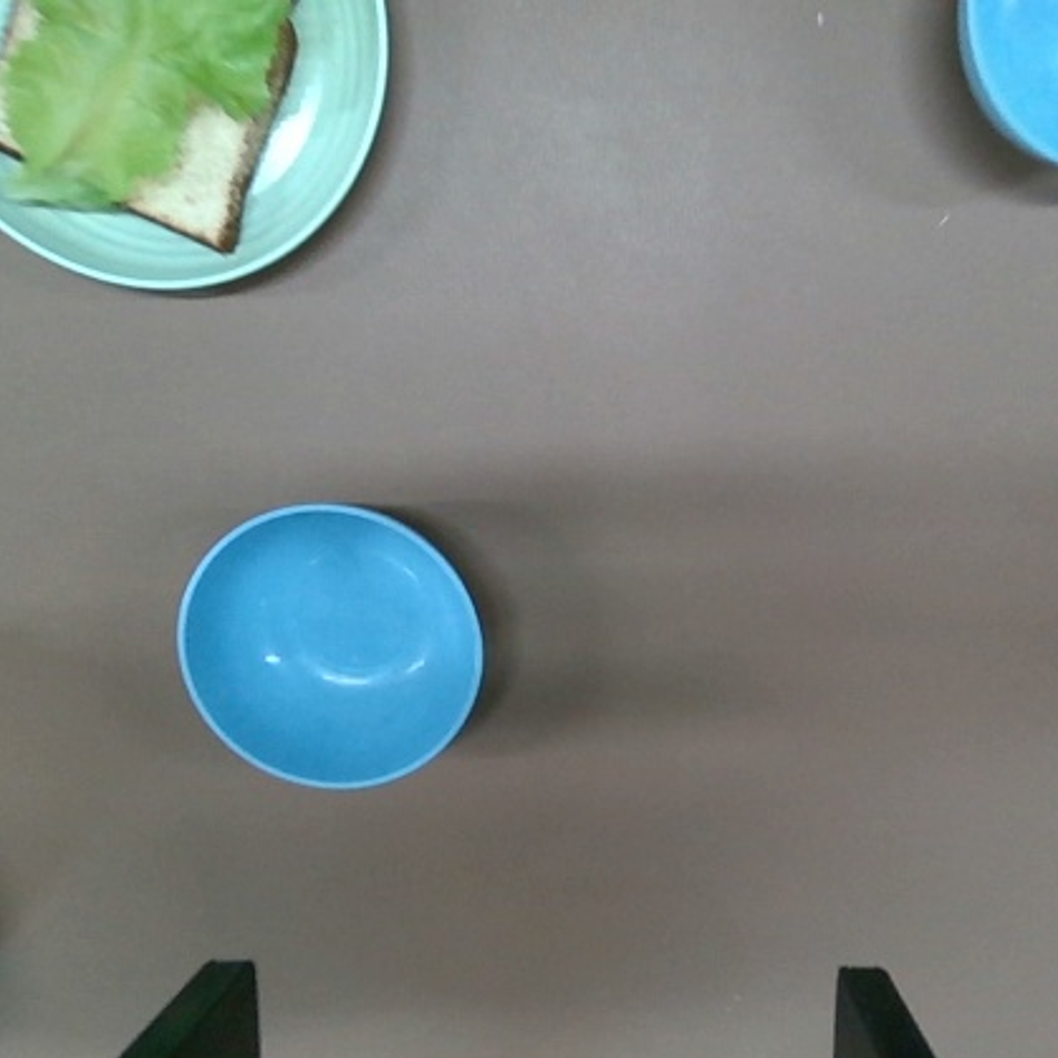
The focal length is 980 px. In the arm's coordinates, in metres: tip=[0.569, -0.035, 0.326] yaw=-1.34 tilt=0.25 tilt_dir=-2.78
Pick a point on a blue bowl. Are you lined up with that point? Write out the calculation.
Blue bowl: at (329, 624)
Going straight down, the gripper lands at: (567, 524)
Gap right in the image ~ -0.117 m
Gap up in the image ~ -0.042 m
Image right, in the arm's axes = (cos(yaw), sin(yaw)) = (cos(-1.34), sin(-1.34)) = (0.229, -0.973)
Image up, in the arm's axes = (-sin(yaw), cos(yaw)) = (0.973, 0.229)
Move = gap right * image right + gap up * image up = -0.117 * (0.229, -0.973) + (-0.042) * (0.973, 0.229) = (-0.068, 0.104) m
Goal = tip + move = (0.569, -0.035) + (-0.068, 0.104) = (0.501, 0.069) m
Distance to move = sqrt((-0.068)**2 + 0.104**2) = 0.124 m
Lined up (within 0.02 m)? 0.124 >= 0.02, so no
